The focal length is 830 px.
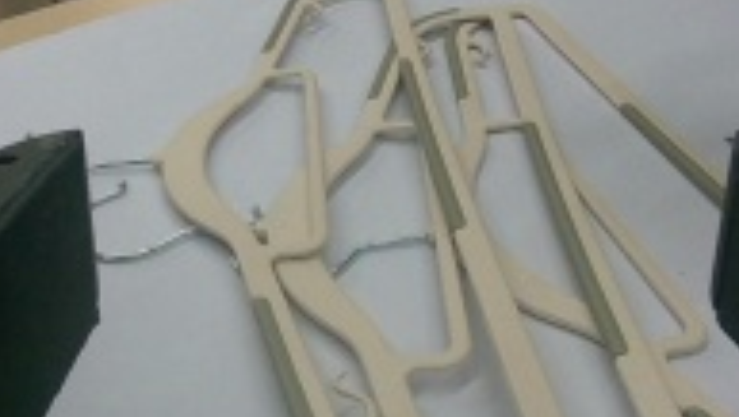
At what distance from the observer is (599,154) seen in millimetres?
383

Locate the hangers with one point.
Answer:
(476, 292)

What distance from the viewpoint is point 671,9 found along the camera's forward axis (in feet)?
1.701

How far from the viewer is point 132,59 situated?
18.18 inches

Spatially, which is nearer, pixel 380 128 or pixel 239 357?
pixel 239 357

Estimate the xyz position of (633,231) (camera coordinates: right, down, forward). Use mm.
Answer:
(105, 8, 338)

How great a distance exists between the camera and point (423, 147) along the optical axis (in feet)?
1.270

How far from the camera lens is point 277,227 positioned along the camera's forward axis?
339 millimetres

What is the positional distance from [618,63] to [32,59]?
331 millimetres

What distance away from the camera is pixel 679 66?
454mm

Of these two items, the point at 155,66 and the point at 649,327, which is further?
the point at 155,66

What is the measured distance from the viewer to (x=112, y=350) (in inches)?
11.22

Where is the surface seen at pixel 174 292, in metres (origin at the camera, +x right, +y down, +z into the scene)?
(-0.072, 0.030, 0.308)

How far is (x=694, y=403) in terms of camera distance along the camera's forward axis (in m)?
0.266

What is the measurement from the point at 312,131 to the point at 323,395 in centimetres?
15.8

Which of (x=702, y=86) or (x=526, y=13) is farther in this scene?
(x=526, y=13)

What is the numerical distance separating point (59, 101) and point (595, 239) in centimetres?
27.5

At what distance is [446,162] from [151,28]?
22.4 cm
